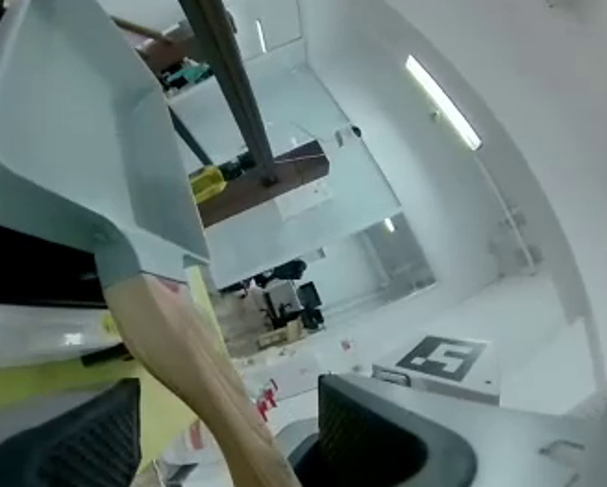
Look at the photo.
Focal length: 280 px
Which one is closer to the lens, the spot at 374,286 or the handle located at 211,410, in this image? handle located at 211,410
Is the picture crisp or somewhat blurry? Somewhat blurry
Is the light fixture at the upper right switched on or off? The light fixture is switched on.
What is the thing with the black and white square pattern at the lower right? It is a white block or box with a black and white square marker on it.
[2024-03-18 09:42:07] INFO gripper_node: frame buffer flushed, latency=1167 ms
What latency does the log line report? 1167 ms
